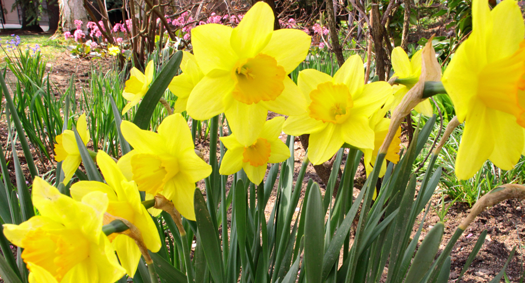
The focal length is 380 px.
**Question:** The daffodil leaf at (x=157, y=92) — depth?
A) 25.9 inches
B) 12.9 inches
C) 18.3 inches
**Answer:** B

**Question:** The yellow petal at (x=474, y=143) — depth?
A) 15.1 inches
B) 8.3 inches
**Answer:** B

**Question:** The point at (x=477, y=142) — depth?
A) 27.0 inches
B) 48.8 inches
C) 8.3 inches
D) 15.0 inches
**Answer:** C

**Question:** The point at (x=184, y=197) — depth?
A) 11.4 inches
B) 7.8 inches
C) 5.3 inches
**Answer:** A

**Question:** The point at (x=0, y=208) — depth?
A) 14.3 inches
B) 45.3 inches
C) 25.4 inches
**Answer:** A

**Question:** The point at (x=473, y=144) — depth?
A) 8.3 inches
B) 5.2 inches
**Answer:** A

